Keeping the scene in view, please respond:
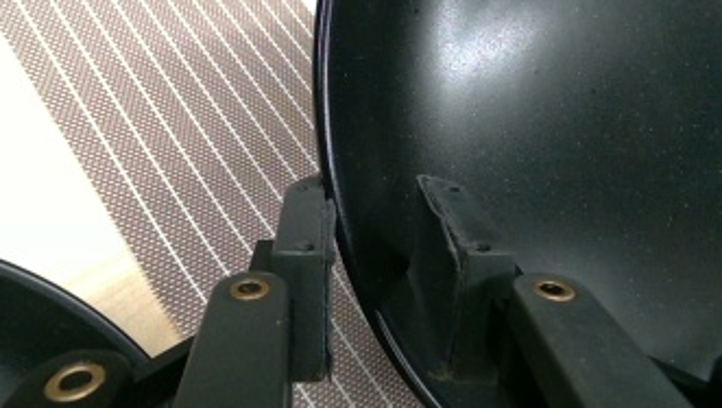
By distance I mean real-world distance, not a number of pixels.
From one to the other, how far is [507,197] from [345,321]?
0.083m

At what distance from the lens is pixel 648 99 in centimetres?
17.1

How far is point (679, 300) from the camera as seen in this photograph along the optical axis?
6.41 inches

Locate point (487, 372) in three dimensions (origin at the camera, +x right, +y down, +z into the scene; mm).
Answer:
(21, 28, 81)

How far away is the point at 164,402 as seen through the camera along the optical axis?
64 mm

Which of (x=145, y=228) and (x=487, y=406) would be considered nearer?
(x=487, y=406)

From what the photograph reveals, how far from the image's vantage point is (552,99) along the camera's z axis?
0.159m

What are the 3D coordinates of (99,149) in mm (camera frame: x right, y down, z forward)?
(-103, -21, 180)

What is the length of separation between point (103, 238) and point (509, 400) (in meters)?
0.149

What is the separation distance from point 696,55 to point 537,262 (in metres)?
0.101

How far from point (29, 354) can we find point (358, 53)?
0.380ft

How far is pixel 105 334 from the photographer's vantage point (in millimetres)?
118

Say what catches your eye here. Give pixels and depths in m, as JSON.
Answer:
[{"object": "mat", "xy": [145, 73], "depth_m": 0.205}, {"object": "large plate", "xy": [581, 97], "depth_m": 0.163}]

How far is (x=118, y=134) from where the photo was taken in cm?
18.6

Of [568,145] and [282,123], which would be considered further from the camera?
[282,123]

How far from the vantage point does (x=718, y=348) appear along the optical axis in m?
0.162

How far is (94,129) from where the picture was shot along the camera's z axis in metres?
0.183

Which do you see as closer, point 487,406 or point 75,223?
point 487,406
